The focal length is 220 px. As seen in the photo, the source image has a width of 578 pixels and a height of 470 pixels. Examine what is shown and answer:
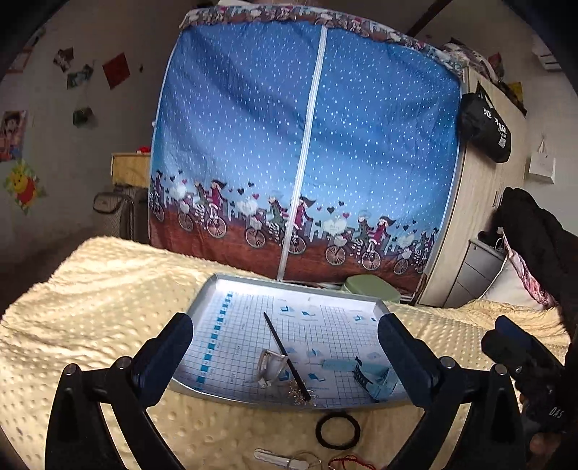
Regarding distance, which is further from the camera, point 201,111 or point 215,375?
point 201,111

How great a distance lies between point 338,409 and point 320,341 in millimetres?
141

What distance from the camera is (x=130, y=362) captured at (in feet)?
0.199

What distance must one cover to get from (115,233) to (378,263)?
4.533ft

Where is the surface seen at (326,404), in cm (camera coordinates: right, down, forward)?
(5.2, 19.4, 23.4)

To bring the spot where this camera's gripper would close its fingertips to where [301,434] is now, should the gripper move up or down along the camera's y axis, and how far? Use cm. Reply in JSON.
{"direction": "down", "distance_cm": 17.0}

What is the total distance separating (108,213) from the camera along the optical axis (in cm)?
90.8

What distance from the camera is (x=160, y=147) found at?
0.897m

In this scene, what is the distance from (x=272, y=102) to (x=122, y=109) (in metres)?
2.024

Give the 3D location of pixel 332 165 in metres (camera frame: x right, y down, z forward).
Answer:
(0.196, -0.357, 0.859)

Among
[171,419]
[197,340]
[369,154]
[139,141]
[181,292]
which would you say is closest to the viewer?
[171,419]

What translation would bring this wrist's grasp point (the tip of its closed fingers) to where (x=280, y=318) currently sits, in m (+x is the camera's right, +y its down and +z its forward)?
(-0.008, 0.081, 0.246)

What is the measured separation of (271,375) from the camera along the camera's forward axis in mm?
252

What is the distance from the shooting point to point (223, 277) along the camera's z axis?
42.3cm

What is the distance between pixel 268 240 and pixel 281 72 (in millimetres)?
775

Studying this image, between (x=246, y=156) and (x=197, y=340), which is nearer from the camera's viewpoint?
(x=197, y=340)

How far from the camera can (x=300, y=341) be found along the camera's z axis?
338 mm

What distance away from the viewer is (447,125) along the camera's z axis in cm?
75.3

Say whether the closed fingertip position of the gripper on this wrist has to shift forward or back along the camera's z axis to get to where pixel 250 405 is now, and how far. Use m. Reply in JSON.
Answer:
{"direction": "forward", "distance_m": 0.071}

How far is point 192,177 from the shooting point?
0.925m

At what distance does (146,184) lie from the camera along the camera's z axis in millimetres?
1143

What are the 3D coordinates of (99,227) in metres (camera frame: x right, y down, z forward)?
(-1.051, -0.141, 0.930)

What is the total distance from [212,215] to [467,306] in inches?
45.66

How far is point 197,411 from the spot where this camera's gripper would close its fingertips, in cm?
18.2

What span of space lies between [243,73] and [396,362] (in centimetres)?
109.9

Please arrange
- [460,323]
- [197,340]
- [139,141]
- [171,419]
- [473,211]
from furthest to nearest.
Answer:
1. [139,141]
2. [473,211]
3. [460,323]
4. [197,340]
5. [171,419]

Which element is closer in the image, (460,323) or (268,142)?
(460,323)
